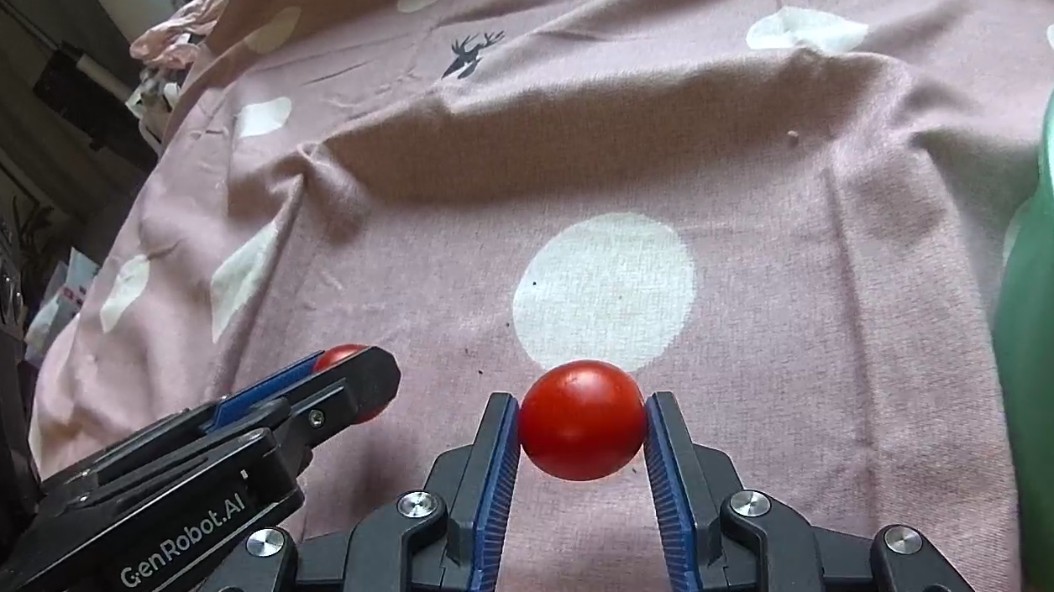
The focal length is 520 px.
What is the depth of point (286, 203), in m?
0.227
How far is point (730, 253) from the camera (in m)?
0.183
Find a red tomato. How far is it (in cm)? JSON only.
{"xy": [582, 421], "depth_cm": 11.1}
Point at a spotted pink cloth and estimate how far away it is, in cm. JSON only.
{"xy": [670, 119], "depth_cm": 20.3}
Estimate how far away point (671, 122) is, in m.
0.203
